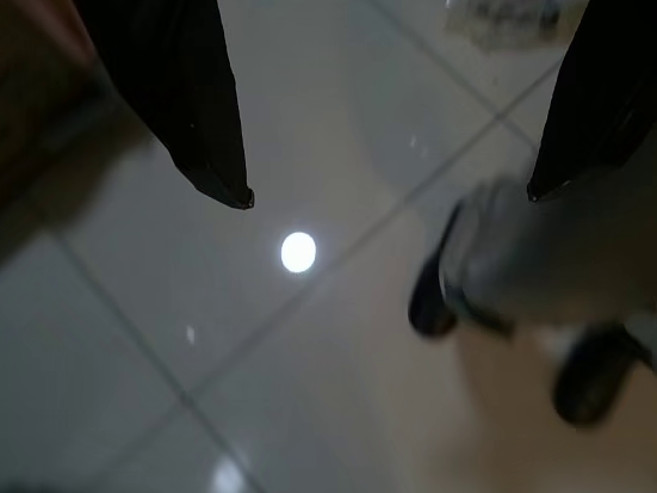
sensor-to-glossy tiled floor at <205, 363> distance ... 24 inches
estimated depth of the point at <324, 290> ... 24 inches
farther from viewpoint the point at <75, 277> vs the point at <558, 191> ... the point at <75, 277>
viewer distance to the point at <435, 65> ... 26 inches
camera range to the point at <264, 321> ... 24 inches
